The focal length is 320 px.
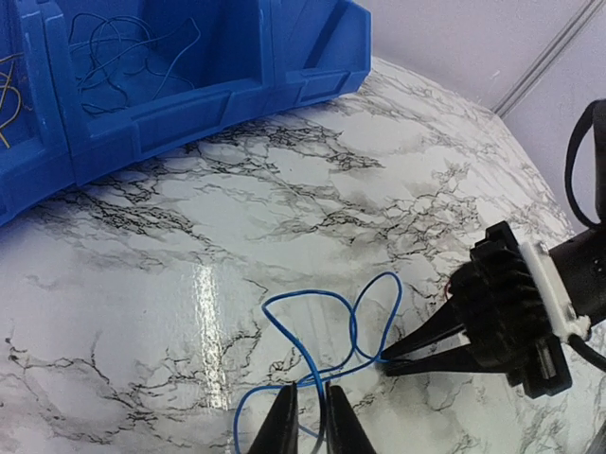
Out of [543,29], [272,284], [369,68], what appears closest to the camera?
[272,284]

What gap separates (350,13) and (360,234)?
0.24 m

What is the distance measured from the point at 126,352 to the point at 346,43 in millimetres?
347

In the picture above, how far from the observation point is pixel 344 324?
0.20 meters

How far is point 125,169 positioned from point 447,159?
37.9 cm

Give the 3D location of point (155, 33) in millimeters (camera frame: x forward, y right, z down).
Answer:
(264, -161, -210)

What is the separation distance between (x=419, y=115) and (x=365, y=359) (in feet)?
1.26

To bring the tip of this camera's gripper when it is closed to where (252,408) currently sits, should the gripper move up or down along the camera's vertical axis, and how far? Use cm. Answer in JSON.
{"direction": "down", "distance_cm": 3.9}

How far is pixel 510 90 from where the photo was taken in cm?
69.1

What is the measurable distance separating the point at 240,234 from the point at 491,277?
15.9cm

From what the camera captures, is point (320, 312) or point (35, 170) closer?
point (35, 170)

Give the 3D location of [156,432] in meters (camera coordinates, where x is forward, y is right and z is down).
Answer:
(0.124, -0.075, 0.098)

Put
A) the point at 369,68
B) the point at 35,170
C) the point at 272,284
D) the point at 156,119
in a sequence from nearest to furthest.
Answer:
the point at 35,170 < the point at 156,119 < the point at 272,284 < the point at 369,68

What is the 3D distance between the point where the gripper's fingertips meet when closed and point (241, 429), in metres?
0.08

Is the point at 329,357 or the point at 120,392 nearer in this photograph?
the point at 120,392

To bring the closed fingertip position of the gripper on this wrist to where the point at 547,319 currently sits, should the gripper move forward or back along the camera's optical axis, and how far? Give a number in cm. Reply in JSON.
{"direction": "back", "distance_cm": 1.7}

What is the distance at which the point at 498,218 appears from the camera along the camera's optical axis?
1.235ft

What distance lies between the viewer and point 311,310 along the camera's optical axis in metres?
0.20

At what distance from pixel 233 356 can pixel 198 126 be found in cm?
14.8

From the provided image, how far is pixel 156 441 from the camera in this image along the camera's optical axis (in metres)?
0.12

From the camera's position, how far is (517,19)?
0.50 meters

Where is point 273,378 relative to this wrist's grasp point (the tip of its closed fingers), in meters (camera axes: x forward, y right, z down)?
(0.071, -0.021, 0.027)

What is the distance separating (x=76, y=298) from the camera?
14.1cm

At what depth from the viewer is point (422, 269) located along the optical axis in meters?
0.26

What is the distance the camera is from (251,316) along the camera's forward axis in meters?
0.18

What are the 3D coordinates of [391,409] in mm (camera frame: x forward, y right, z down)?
(179, 53, 112)
